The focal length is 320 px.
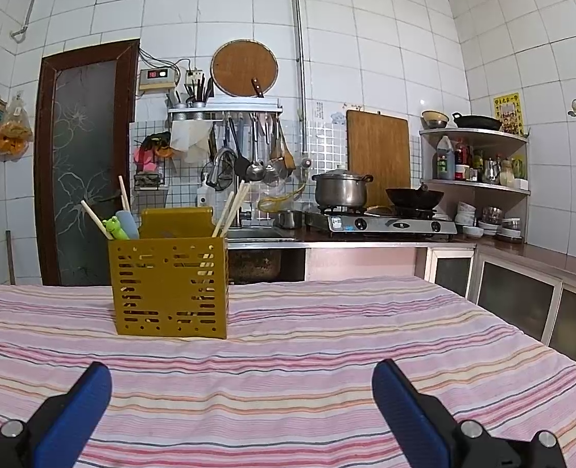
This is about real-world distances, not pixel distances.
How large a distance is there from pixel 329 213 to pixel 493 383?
1198 mm

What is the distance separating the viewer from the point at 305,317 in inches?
17.68

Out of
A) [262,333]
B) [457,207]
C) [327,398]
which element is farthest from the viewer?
[457,207]

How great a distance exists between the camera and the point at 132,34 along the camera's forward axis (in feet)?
4.792

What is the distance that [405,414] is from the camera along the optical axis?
0.266 ft

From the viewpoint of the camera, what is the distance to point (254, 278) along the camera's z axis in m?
1.285

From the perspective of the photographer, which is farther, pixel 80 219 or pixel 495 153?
pixel 495 153

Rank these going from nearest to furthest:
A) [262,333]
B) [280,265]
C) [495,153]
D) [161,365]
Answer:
[161,365] → [262,333] → [280,265] → [495,153]

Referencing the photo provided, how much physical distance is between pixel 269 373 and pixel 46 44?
2256 mm

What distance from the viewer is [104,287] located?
21.28 inches

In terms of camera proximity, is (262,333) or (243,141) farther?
(243,141)

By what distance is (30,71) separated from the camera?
1.314 metres

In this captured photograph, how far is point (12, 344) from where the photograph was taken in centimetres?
28.1

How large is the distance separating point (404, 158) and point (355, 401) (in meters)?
1.892

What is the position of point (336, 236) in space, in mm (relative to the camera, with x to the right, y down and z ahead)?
(204, 9, 1332)

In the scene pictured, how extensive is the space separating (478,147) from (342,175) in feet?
3.837

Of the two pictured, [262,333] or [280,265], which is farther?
[280,265]

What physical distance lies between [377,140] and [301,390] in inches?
71.32

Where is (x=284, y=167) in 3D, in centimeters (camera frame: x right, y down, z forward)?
(-1.3, -35.4, 168.4)

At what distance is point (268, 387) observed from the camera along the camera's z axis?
277 millimetres

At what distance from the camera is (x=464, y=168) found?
5.791 ft

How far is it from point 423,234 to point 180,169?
126.9 centimetres

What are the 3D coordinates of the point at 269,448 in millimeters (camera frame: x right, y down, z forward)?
(-9, 156, 196)
